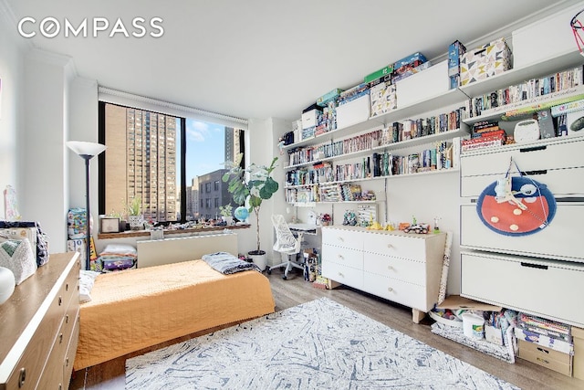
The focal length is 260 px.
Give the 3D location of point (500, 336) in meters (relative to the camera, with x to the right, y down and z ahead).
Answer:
(1.60, 1.08, 1.98)

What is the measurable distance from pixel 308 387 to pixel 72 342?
4.67ft

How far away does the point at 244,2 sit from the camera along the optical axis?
1907mm

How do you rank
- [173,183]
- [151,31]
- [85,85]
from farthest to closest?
1. [173,183]
2. [85,85]
3. [151,31]

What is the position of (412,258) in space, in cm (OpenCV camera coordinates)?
(114, 60, 244)

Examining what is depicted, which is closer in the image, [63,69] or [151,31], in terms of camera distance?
[151,31]

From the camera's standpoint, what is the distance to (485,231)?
206 centimetres

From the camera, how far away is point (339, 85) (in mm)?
3305

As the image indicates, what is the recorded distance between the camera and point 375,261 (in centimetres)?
278

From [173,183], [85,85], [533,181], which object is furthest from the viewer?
[173,183]

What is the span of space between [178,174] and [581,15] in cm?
445

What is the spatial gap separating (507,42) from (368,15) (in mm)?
1319

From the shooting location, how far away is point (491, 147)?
80.3 inches

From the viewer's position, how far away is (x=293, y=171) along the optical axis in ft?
14.6

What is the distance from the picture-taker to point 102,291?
86.9 inches

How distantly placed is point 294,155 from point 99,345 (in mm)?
3387

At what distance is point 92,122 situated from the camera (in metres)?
3.17

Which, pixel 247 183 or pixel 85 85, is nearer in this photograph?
pixel 85 85

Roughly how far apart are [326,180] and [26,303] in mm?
3297

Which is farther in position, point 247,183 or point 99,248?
point 247,183

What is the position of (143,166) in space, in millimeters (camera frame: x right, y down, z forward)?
(-2192, -418, 3826)

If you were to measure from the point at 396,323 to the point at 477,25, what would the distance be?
2712 millimetres

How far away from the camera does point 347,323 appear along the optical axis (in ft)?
7.96
